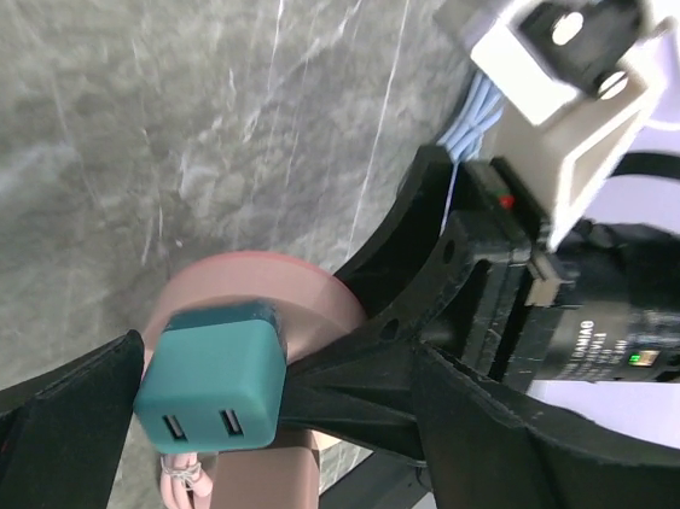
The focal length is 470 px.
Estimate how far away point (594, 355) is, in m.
0.16
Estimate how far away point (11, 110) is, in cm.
18.4
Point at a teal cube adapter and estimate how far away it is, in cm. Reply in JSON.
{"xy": [211, 388], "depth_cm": 13.3}
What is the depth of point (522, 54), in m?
0.12
